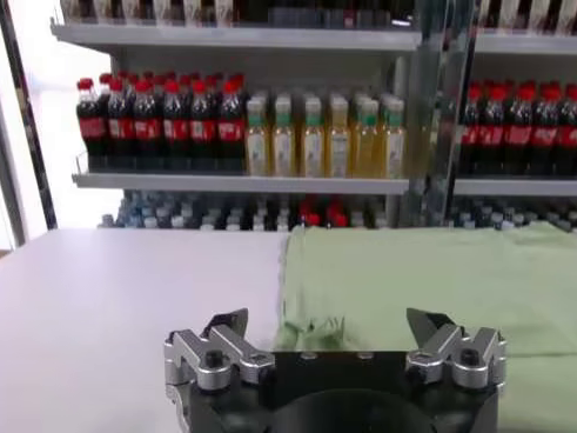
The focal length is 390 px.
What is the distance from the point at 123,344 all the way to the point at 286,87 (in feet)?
3.62

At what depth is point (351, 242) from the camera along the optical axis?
0.49 meters

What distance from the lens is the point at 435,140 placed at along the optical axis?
35.15 inches

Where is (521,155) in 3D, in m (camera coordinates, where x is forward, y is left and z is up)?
(1.009, -0.632, 0.164)

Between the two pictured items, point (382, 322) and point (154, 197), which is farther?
point (154, 197)

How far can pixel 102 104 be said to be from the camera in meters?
1.02

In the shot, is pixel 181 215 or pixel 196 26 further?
pixel 181 215

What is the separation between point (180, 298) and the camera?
38.1 centimetres

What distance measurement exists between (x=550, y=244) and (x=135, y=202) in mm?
1159

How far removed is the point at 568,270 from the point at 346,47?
0.72 m

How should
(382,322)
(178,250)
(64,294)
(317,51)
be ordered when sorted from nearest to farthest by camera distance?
(382,322) → (64,294) → (178,250) → (317,51)

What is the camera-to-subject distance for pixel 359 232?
521 mm

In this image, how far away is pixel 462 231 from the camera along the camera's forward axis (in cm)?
52.4

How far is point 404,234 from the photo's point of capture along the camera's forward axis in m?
0.52

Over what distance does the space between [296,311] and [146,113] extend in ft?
2.70

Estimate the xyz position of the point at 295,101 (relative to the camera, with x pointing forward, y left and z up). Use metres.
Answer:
(1.079, -0.021, 0.319)

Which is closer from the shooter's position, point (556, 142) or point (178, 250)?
point (178, 250)

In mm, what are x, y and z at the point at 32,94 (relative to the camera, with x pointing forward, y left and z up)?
(1632, 1050, 498)

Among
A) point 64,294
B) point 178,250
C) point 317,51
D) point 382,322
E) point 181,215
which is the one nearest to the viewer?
point 382,322

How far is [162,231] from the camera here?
1.726 ft

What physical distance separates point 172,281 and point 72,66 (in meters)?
1.50

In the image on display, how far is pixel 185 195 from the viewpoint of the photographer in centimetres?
127.3

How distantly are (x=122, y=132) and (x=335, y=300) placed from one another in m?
0.86
